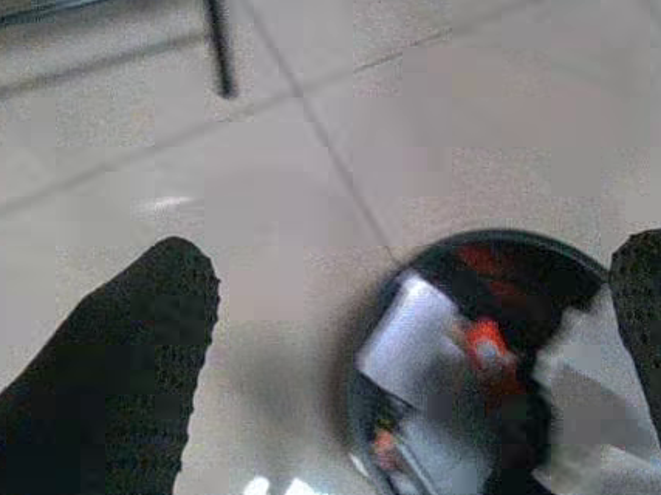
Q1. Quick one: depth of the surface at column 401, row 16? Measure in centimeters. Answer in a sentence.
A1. It's roughly 86.1 cm from the lens.

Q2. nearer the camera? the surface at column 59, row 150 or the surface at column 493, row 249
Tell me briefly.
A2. The surface at column 493, row 249, I think.

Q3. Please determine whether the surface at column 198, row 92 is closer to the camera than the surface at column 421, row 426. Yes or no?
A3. no

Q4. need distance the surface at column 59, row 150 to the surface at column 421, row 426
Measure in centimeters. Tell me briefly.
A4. About 51.1 cm, straight-line.

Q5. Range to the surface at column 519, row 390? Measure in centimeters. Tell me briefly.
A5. Depth: 61.5 cm.

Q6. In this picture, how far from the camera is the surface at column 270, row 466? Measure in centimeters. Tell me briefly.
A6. 66.4 cm from the camera.

